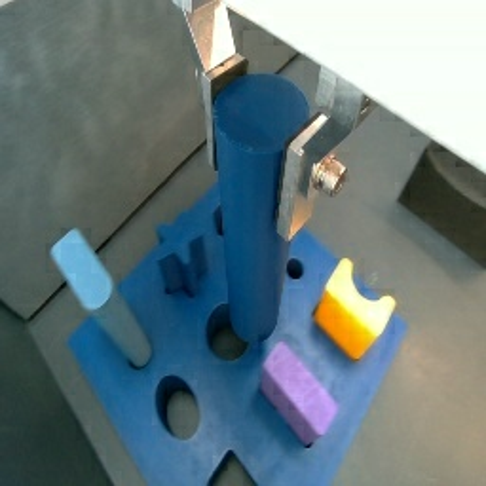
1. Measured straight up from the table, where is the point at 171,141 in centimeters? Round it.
Roughly 3 cm.
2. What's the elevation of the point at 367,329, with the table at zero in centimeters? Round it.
Roughly 10 cm.
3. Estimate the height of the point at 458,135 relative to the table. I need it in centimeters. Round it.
Roughly 27 cm.
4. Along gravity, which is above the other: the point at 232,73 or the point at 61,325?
The point at 232,73.
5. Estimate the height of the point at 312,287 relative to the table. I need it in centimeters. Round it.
Roughly 5 cm.
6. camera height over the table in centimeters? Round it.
Roughly 32 cm.
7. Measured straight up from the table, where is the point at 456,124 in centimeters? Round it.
Roughly 28 cm.
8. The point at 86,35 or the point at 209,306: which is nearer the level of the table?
The point at 209,306.
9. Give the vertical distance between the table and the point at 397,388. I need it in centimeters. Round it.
Roughly 0 cm.
